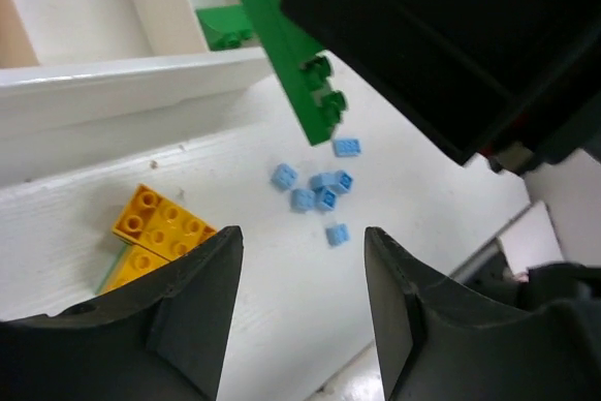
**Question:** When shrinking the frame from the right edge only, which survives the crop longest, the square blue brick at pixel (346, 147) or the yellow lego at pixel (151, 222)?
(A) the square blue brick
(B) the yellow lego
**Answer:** B

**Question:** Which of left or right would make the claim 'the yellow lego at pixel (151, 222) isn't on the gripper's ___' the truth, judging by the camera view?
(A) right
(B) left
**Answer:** A

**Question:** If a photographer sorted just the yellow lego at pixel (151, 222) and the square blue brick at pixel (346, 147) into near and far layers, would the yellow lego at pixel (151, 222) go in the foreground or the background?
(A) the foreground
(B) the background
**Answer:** A

